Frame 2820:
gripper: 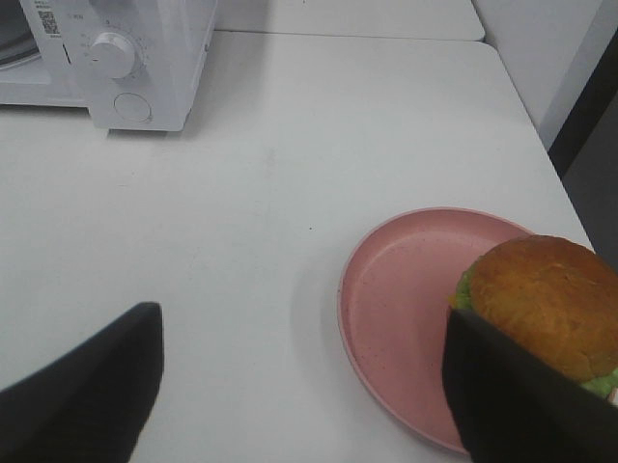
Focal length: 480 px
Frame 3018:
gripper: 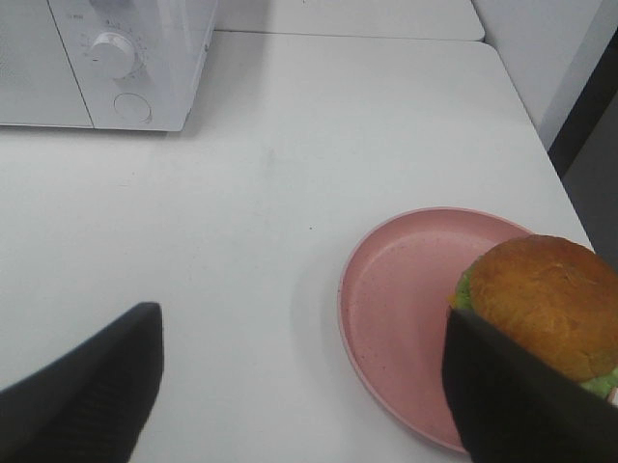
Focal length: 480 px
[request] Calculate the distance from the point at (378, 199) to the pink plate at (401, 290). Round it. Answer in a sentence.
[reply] My estimate is 4 inches.
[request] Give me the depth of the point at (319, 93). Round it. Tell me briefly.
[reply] Looks like 23 inches.
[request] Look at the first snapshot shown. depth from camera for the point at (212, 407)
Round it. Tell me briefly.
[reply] Somewhere near 14 inches.
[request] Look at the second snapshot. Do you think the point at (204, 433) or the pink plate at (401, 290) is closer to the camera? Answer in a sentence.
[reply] That's the point at (204, 433).
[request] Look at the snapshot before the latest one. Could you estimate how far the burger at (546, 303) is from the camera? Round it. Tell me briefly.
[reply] 12 inches from the camera.
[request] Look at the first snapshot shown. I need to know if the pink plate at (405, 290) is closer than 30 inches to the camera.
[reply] yes
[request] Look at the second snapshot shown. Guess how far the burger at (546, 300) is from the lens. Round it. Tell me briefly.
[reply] About 12 inches from the camera.
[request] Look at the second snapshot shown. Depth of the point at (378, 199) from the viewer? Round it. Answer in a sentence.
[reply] It's 19 inches away.
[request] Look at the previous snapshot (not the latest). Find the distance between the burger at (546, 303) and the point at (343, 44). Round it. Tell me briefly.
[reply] Best guess: 19 inches.
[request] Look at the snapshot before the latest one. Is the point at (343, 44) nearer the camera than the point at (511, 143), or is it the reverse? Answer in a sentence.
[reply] The point at (511, 143) is closest.
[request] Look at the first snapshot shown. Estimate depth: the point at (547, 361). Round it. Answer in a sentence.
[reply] It's roughly 12 inches from the lens.
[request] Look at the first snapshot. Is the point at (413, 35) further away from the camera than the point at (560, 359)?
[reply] yes
